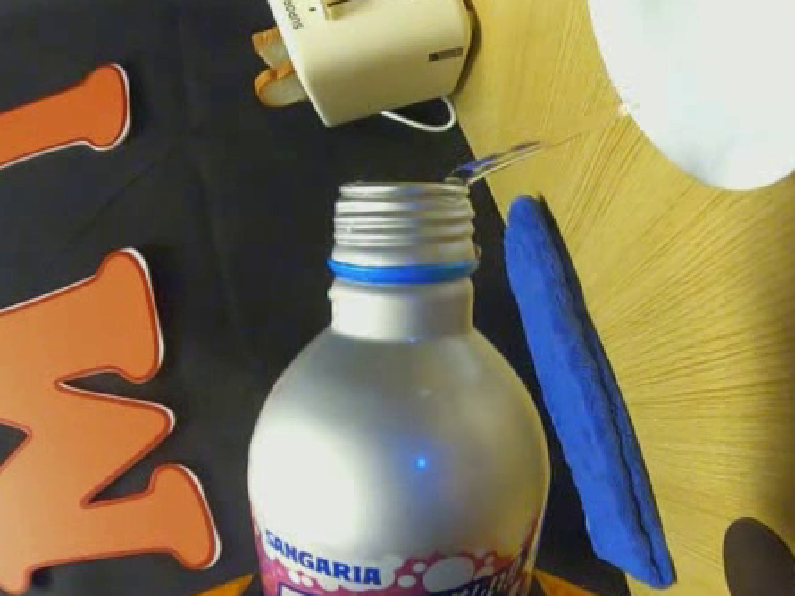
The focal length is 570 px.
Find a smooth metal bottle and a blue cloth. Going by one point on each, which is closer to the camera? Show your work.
Smooth metal bottle: at (402, 445), depth ≈ 9.1 cm
Blue cloth: at (585, 404), depth ≈ 39.5 cm
Comparison: 9.1 < 39.5
Closer to the camera: smooth metal bottle
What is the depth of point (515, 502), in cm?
9.6
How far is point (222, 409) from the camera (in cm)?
49.3
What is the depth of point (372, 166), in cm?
56.5
